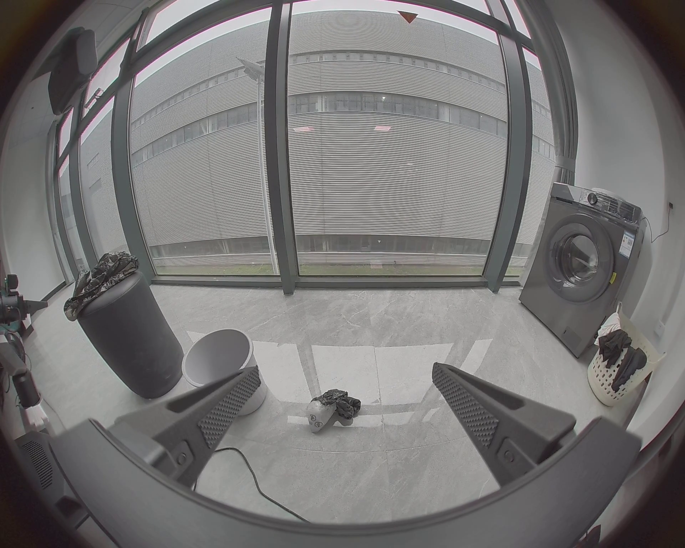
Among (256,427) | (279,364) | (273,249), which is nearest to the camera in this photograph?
(256,427)

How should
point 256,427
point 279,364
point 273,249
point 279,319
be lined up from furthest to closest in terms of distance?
point 273,249, point 279,319, point 279,364, point 256,427

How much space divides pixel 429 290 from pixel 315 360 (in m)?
0.857

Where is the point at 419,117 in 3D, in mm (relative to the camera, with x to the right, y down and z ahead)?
(426, -862, 772)

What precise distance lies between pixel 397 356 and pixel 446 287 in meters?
0.725

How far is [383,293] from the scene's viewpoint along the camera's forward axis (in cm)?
114.8

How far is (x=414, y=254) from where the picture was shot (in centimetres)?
115.5

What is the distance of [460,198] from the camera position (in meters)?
0.966

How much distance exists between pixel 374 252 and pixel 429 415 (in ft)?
2.985

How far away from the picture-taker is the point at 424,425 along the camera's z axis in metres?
0.471

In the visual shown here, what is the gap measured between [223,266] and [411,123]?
1537mm

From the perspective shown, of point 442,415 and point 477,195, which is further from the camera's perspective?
point 477,195

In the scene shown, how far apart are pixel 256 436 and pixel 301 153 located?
4.131 feet

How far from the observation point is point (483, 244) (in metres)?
1.092

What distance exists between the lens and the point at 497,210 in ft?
3.186

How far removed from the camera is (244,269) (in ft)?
4.082

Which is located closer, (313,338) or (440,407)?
(440,407)

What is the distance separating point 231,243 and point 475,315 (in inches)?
63.91

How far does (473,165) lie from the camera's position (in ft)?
2.847

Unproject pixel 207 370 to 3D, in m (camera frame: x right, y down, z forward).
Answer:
(-0.462, 0.325, 0.504)

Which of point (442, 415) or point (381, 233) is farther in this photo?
point (381, 233)

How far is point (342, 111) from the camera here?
779mm

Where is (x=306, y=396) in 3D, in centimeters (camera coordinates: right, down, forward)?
(-12.6, 43.1, 58.4)
